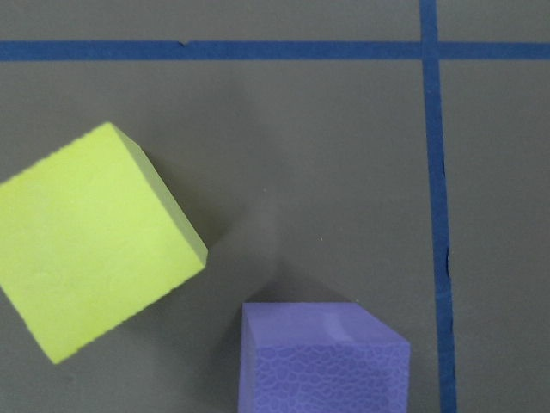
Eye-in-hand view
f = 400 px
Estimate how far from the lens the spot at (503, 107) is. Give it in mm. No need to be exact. The spot at (503, 107) sits about 226 millimetres away.
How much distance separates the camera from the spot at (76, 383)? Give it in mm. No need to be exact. The spot at (76, 383) sits about 198 millimetres away.
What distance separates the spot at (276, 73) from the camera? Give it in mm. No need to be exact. About 208 millimetres.
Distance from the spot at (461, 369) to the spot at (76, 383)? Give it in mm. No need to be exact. Somewhere around 205 millimetres.
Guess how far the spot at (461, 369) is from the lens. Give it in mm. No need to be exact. About 224 millimetres from the camera.
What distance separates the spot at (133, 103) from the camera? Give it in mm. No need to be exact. Roughly 198 millimetres from the viewpoint.
